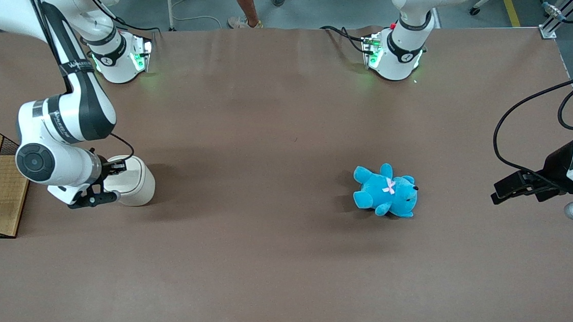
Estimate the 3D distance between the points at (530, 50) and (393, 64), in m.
0.603
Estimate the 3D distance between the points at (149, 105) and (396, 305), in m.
1.077
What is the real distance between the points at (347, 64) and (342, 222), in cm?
64.0
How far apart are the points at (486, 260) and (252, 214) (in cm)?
73.6
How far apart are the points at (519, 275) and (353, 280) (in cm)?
50.1
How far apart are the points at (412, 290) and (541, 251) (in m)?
0.426
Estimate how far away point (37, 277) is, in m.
1.046
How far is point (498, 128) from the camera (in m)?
1.204
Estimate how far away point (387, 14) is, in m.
2.444
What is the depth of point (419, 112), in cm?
122.6
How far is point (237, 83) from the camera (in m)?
1.272
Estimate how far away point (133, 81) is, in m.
1.290
